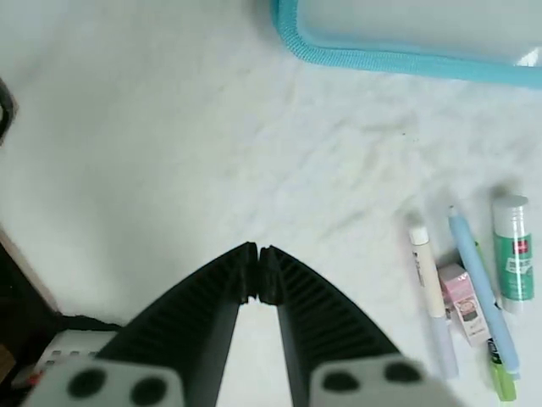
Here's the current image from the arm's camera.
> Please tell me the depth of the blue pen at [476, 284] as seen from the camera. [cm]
25 cm
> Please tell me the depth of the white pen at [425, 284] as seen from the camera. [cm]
25 cm
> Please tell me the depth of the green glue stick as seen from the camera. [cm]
24 cm
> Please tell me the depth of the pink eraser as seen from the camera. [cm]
26 cm
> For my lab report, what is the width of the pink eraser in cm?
2 cm
